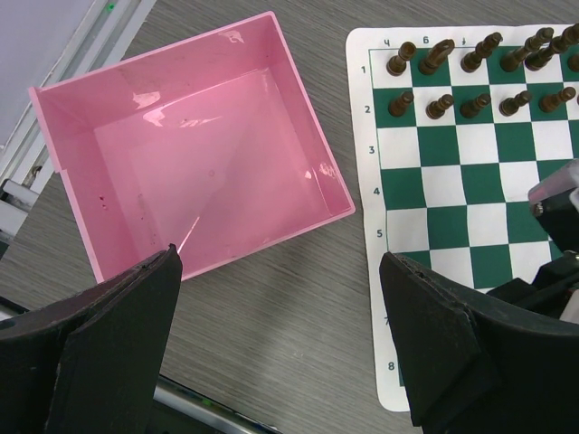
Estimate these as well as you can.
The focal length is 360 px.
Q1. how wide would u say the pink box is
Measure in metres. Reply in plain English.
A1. Measured across, the pink box comes to 0.16 m.

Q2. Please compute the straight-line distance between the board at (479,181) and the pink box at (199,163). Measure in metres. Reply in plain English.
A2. A string stretched from the board to the pink box would measure 0.25 m.

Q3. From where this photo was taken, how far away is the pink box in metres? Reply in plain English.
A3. From the viewpoint of this photo, the pink box is 0.30 m away.

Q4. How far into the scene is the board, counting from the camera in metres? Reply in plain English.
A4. The board is at a depth of 0.31 m.

